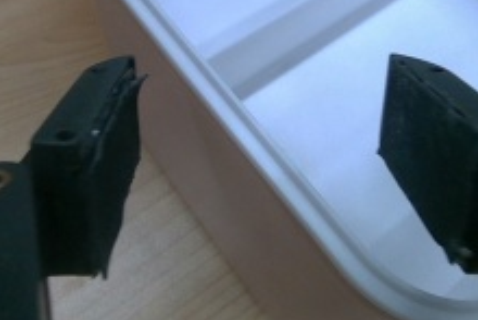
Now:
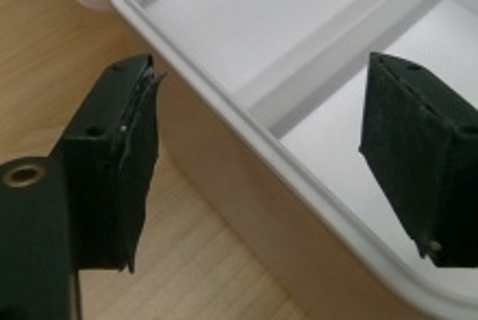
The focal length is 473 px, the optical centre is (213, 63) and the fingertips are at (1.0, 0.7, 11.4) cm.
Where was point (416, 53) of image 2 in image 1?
[402, 27]
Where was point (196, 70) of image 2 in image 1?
[160, 19]
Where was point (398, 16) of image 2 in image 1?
out of view
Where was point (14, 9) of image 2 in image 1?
out of view
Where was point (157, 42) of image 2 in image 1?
out of view
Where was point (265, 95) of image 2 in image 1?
[228, 49]
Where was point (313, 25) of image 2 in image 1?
out of view
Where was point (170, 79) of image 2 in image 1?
[127, 25]
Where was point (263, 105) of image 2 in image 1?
[227, 62]
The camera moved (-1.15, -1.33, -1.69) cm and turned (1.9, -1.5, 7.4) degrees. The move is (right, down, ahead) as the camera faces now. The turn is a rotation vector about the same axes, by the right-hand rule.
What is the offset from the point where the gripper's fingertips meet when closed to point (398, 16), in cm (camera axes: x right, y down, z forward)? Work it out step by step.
Same point in image 1: out of view, so can't triangulate
Depth by eye ≈ 17.5 cm
Right of the camera = (x - centre x) * depth / focal length = (398 - 213) * 17.5 / 473 = 6.8 cm
Down from the camera = (y - centre y) * depth / focal length = (16 - 63) * 17.5 / 473 = -1.7 cm
Offset = (right, down, depth) - fingertips = (6.8, -1.7, 17.5) - (1.0, 0.7, 11.4) = (5.8, -2.4, 6.1) cm
Between the fingers? no
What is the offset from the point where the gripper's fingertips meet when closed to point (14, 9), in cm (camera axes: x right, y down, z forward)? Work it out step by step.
Same point in image 1: out of view, so can't triangulate
Depth by eye ≈ 32.5 cm
Right of the camera = (x - centre x) * depth / focal length = (14 - 213) * 32.5 / 473 = -13.7 cm
Down from the camera = (y - centre y) * depth / focal length = (9 - 63) * 32.5 / 473 = -3.7 cm
Offset = (right, down, depth) - fingertips = (-13.7, -3.7, 32.5) - (1.0, 0.7, 11.4) = (-14.7, -4.4, 21.1) cm
Between the fingers? no
